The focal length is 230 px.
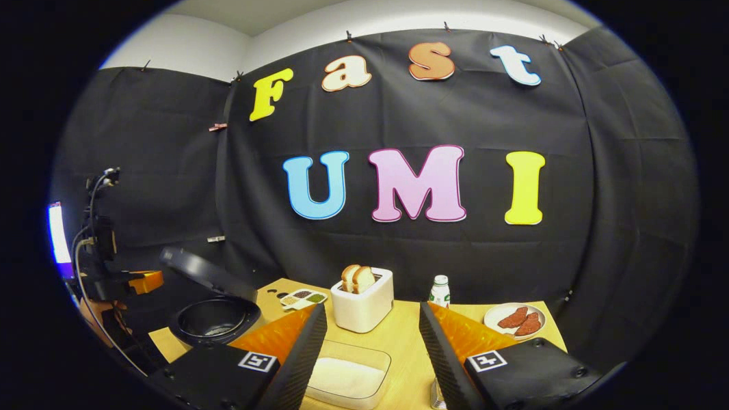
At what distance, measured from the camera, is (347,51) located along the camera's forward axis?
0.872 metres

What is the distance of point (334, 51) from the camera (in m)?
0.888

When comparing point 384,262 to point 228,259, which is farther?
point 228,259

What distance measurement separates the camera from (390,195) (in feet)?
2.755

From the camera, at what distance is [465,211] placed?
29.42 inches

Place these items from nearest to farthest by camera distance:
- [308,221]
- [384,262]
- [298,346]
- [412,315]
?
[298,346], [412,315], [384,262], [308,221]

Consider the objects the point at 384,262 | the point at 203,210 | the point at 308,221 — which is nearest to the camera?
the point at 384,262

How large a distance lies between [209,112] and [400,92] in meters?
1.203

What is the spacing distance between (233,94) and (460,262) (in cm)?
173.2

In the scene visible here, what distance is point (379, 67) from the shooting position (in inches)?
32.57

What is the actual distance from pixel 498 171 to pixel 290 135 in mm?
921

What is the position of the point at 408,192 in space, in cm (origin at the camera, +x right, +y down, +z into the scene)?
(16.8, -5.5, 81.6)

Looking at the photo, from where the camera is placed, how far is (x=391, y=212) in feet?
2.762

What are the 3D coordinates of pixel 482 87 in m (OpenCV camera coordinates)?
(0.486, -0.563, 0.690)

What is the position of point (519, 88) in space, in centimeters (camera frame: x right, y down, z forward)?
(65.5, -57.7, 62.7)

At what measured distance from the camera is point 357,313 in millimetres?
533

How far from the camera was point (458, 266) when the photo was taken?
2.488 feet

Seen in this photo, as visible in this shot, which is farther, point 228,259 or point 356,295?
point 228,259

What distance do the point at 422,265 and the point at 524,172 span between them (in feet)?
1.900

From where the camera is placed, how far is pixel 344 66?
2.906ft

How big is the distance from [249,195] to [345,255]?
60.9 cm

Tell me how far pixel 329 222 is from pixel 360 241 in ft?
0.549
